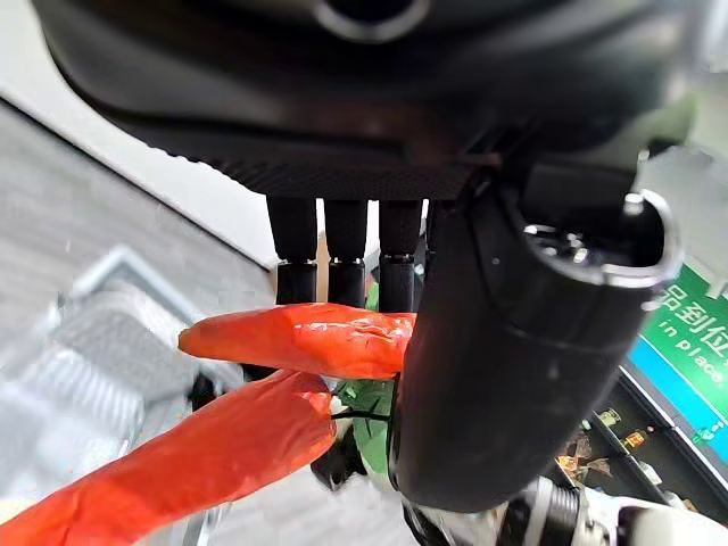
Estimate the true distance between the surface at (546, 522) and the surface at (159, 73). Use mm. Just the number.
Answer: 257
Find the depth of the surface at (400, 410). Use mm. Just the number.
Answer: 90
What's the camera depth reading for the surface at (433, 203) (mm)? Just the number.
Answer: 76
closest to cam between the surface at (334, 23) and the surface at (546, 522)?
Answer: surface at (334, 23)
